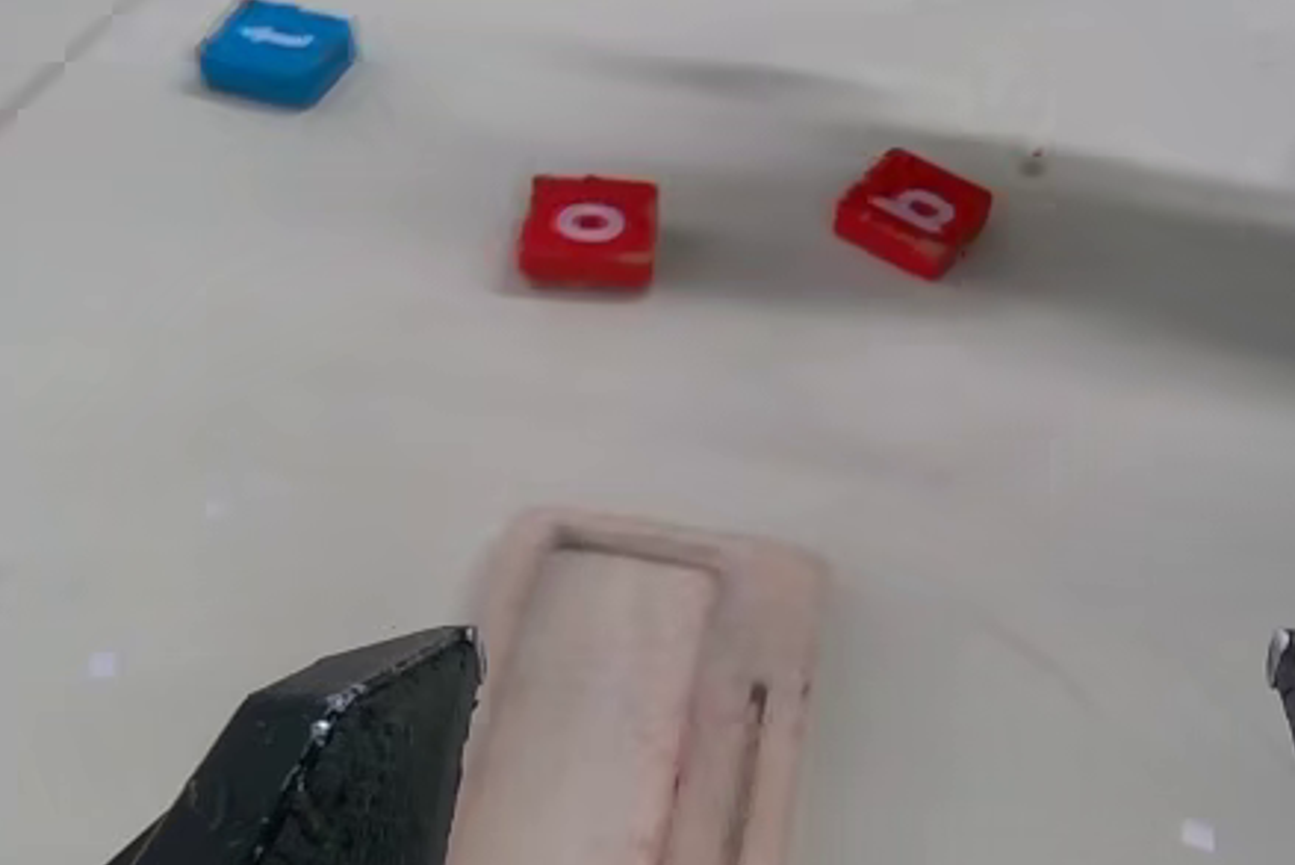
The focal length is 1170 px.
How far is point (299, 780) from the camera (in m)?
0.07
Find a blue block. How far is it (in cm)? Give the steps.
Location: (278, 51)
Opposite edges: (209, 37), (344, 70)
Span in pixels = √((344 - 209)² + (70 - 37)²) = 139 px
True span ≈ 3.4 cm
Distance from the camera = focal length × true span / span in pixels = 1170 × 3.4 / 139 = 28.6 cm
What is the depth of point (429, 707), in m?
0.09
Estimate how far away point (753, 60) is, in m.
0.32
